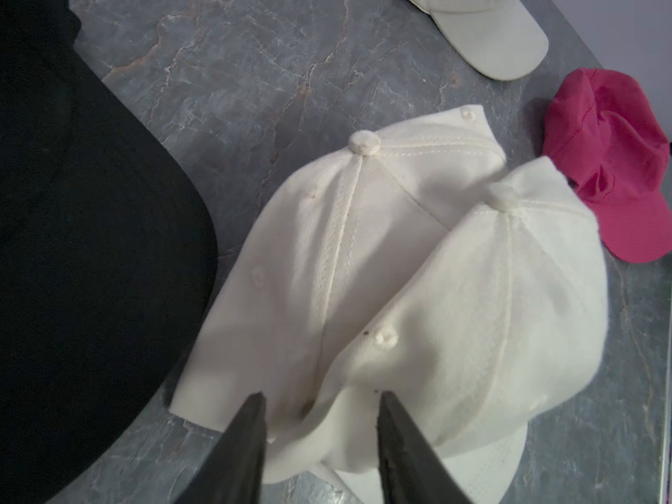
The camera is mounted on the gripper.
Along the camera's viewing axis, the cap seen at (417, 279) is nine centimetres out.
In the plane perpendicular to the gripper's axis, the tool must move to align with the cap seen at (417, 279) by three centimetres to the right and four centimetres up.
